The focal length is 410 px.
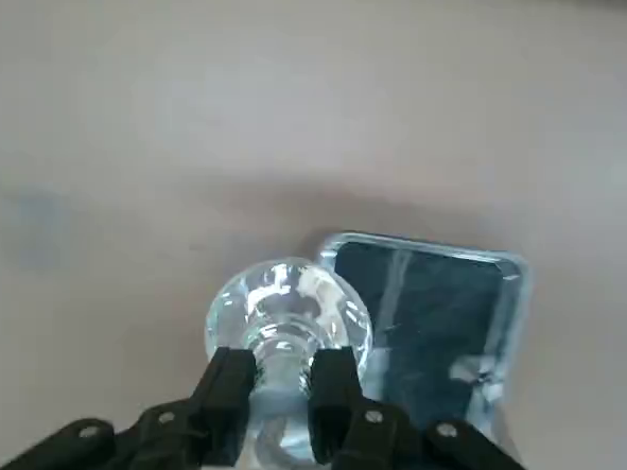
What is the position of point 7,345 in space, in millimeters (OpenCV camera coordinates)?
(-312, 113, 413)

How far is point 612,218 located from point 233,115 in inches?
14.86

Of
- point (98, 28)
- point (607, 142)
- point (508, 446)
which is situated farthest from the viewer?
point (508, 446)

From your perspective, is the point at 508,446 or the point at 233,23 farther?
the point at 508,446

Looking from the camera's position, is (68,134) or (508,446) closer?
(68,134)

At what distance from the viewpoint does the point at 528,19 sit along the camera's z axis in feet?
1.190

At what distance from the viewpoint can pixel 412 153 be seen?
0.384 meters

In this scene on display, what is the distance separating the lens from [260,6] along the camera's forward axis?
35.8 centimetres

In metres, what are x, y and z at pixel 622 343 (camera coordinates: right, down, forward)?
(0.322, 0.113, 0.426)

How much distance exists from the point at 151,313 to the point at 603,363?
472mm

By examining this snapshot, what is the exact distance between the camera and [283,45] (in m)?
0.364

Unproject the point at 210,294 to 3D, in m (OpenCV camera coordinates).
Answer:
(-0.102, 0.059, 0.407)

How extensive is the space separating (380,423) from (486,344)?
0.366 m

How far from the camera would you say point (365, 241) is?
39.5cm

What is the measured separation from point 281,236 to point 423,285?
0.149m

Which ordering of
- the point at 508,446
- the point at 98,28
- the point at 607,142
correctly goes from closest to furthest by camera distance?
the point at 98,28 → the point at 607,142 → the point at 508,446

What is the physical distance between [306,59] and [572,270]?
330mm

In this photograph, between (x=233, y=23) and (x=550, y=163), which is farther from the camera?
(x=550, y=163)

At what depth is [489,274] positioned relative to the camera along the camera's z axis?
40.6cm

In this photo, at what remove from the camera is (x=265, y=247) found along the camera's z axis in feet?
1.310

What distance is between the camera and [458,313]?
415 mm

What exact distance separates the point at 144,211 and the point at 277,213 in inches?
4.99

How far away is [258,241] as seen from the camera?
0.398m
